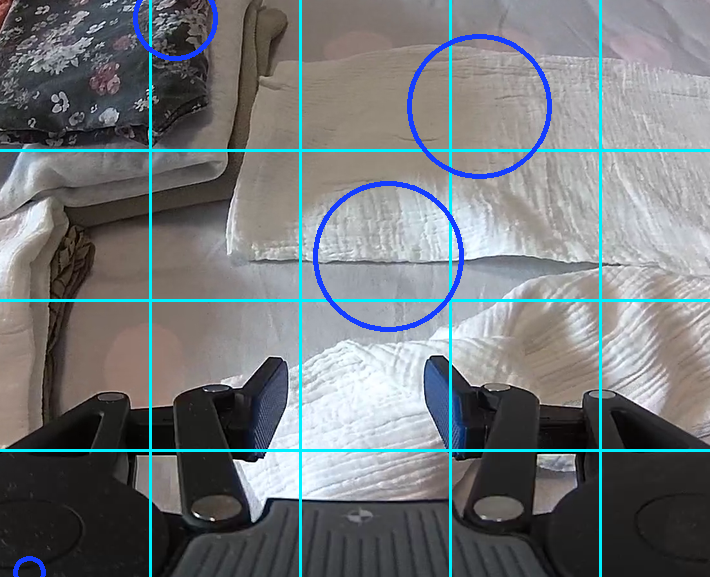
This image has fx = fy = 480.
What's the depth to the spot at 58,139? 296 millimetres from the camera.
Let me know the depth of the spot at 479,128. Somewhere near 368 millimetres.
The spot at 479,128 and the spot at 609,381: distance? They're about 225 millimetres apart.
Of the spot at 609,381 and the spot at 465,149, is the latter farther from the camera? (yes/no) Yes.
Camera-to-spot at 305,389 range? It's 281 millimetres away.
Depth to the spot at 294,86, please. Maybe 401 millimetres.
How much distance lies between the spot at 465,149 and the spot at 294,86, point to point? Best guess: 164 millimetres.
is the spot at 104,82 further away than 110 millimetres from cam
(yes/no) Yes.
